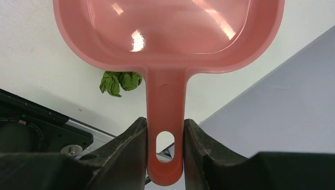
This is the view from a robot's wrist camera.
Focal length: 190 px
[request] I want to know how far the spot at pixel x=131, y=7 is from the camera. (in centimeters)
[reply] 14.8 cm.
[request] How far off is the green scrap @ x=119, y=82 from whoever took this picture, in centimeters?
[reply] 22.1 cm.
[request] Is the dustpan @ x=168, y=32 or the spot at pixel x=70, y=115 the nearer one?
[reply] The dustpan @ x=168, y=32.
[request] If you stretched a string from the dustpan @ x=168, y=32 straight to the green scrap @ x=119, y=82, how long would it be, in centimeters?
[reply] 9.7 cm.
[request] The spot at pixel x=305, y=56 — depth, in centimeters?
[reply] 34.6 cm.
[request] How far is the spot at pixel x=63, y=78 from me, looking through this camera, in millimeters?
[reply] 216 mm.
